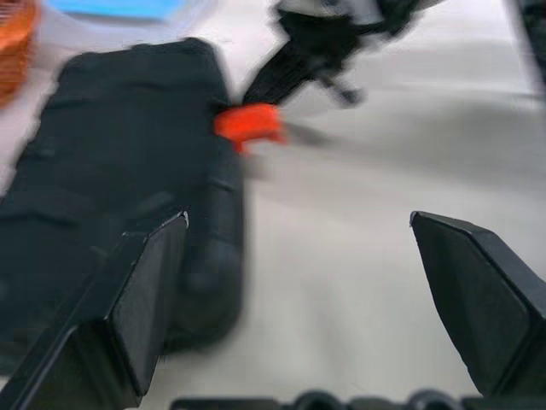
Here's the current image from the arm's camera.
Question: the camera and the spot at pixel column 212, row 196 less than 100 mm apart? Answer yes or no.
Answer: no

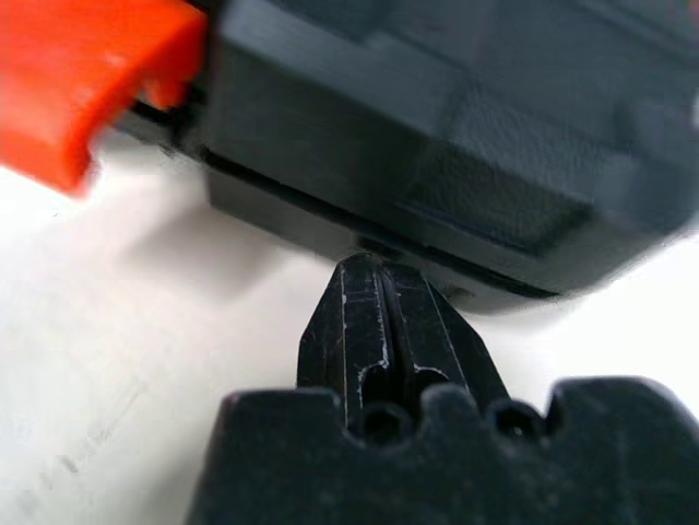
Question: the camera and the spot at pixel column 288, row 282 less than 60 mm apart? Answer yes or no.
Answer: no

